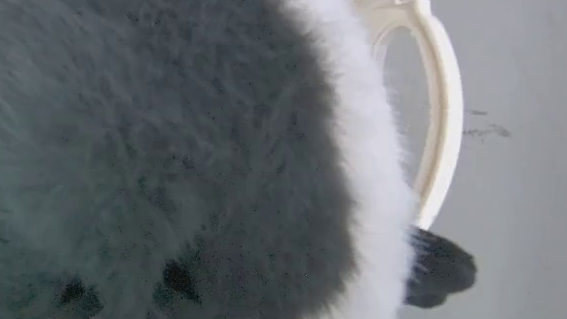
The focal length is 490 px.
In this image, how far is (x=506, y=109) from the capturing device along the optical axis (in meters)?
0.483

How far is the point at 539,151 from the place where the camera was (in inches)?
19.90

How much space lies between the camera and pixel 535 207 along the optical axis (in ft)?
1.655

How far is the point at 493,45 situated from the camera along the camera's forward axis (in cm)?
47.4

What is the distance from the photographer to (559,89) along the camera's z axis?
0.518 m

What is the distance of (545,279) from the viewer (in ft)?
1.684

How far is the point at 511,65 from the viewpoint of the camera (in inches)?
19.09

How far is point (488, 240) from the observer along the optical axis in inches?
18.68

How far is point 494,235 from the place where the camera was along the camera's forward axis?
47.8 cm
